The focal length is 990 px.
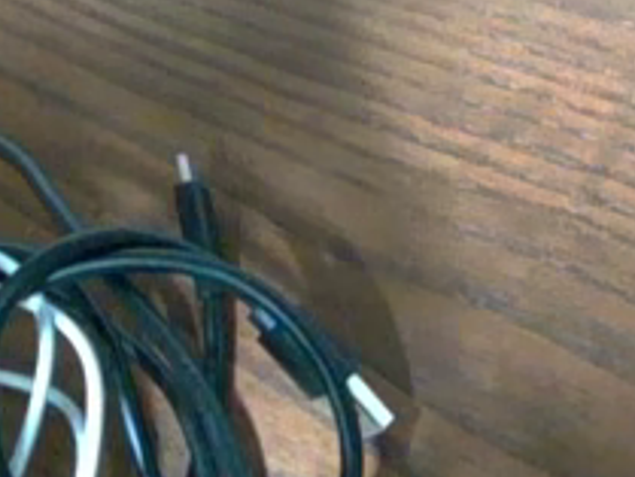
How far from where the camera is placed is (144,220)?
0.233m

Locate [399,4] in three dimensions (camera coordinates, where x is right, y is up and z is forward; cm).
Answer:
(2.0, 5.7, 24.6)

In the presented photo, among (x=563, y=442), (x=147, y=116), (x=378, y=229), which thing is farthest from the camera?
(x=147, y=116)

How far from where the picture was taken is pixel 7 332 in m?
0.226

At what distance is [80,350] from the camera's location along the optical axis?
200 millimetres

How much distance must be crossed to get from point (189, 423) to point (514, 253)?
7.8 cm

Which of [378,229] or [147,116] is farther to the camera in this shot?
[147,116]

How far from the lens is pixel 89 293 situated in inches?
8.18

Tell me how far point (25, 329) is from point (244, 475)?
0.066m

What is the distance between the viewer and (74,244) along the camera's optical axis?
7.72 inches

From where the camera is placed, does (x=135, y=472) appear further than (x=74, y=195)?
No

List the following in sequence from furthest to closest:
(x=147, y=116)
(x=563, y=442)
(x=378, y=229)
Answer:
(x=147, y=116) > (x=378, y=229) > (x=563, y=442)

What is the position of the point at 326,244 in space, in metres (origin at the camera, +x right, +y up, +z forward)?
(0.002, -0.002, 0.223)

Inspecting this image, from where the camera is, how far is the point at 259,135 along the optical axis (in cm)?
23.7

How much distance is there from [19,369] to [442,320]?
0.315 feet

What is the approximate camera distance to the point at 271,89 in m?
0.242

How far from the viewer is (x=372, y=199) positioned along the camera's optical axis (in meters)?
0.226

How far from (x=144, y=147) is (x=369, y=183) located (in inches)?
2.24

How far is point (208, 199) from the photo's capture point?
0.229 metres

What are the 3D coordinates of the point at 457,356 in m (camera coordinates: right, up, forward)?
(0.029, -0.025, 0.208)

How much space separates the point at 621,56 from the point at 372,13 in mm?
60

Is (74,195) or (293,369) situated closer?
(293,369)

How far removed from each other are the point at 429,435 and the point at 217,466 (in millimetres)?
44
